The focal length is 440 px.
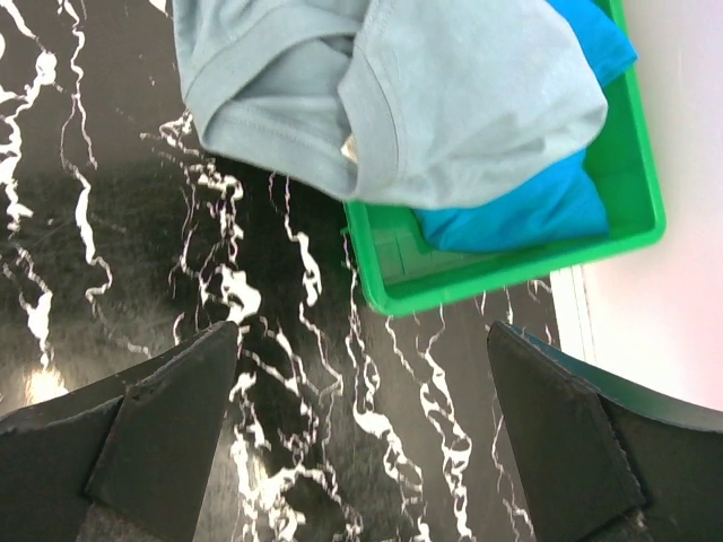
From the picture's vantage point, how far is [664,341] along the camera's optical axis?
361mm

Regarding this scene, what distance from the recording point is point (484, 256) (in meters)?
0.362

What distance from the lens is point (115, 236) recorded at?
296 millimetres

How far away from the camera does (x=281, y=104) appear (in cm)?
23.7

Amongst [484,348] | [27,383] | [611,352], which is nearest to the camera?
[27,383]

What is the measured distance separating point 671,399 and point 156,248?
11.83 inches

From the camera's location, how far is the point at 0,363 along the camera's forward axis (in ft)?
0.907

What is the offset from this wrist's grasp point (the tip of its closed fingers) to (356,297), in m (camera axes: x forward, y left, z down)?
(0.190, 0.006, -0.003)

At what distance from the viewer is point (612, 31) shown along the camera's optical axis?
1.021 ft

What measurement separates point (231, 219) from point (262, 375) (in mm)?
114

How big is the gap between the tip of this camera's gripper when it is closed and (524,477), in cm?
6.4

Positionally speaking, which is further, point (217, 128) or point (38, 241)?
point (38, 241)

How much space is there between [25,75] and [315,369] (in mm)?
275

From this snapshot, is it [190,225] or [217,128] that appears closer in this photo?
[217,128]

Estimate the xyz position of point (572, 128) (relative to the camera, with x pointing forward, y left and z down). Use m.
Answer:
(0.276, -0.129, -0.093)

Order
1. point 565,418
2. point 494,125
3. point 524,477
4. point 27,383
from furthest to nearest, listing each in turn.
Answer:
1. point 27,383
2. point 494,125
3. point 524,477
4. point 565,418

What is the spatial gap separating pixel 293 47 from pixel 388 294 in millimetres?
157

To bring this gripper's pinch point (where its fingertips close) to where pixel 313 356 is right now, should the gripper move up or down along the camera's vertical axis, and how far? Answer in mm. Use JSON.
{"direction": "down", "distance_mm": 40}

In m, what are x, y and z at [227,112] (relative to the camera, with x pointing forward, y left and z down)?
(0.239, 0.075, -0.089)

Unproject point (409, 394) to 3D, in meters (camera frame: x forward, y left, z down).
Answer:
(0.349, -0.034, 0.094)

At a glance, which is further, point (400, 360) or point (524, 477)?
point (400, 360)

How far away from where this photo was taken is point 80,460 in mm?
69

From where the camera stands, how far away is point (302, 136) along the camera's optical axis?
0.245 metres

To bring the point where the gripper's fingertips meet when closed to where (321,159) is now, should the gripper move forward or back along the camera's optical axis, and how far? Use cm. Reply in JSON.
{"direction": "forward", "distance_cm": 9.9}

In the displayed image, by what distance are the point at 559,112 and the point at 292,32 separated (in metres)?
0.155

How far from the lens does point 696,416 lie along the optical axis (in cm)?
7.3

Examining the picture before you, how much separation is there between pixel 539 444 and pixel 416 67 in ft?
0.606
